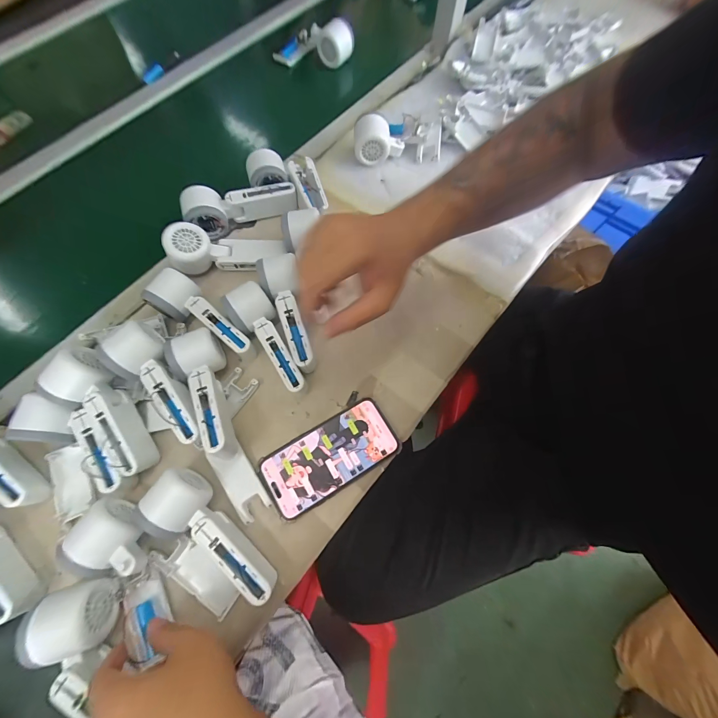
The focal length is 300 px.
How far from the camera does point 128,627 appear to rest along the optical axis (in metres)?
0.317

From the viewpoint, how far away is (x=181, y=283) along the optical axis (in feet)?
1.328

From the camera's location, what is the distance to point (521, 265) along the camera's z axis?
1.540 feet

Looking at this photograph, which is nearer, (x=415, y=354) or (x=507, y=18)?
(x=415, y=354)

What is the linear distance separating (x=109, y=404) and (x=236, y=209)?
1.034ft

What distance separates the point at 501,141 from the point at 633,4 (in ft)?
2.693

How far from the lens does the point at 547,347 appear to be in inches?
16.37

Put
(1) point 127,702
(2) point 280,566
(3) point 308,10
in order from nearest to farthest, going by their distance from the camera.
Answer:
(1) point 127,702 → (2) point 280,566 → (3) point 308,10

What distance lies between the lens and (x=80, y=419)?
1.142 ft

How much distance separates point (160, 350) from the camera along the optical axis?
365 mm

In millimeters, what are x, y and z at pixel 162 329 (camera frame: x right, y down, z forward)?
(-271, -41, 419)

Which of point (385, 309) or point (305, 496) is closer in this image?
point (385, 309)

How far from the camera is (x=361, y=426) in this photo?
37.9 centimetres

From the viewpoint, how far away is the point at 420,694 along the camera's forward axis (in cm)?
86.9

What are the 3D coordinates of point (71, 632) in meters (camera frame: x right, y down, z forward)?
(-0.268, 0.255, 0.283)

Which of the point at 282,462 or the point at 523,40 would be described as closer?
the point at 282,462

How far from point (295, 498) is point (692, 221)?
19.76 inches

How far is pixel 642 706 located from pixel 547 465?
43.57 inches

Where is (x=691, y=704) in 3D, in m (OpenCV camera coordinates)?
(0.765, 0.795, 0.701)

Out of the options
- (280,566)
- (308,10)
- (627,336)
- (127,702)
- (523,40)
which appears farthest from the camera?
(308,10)

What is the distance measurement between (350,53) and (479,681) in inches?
62.84

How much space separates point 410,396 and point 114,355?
0.357 m

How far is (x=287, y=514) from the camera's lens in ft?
1.128
